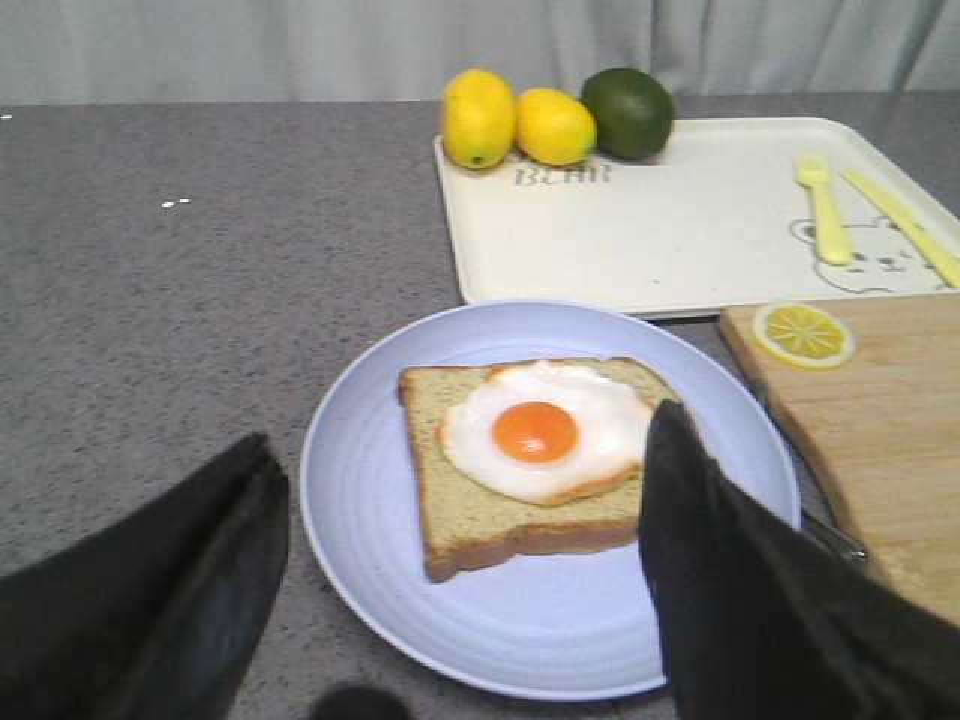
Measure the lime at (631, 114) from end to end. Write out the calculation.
True size ≈ 7.8 cm
Opposite edges: (615, 67), (647, 158)
Size in pixels = sqrt((647 - 615)^2 + (158 - 67)^2) = 96 px
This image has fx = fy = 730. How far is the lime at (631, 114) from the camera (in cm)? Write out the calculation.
Distance from the camera = focal length * true size / size in pixels = 730 * 7.8 / 96 = 59.3 cm
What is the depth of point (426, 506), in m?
0.323
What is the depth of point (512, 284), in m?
0.488
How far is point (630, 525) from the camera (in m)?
0.323
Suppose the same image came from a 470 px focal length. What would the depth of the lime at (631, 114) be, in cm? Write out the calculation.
Distance from the camera = focal length * true size / size in pixels = 470 * 7.8 / 96 = 38.2 cm
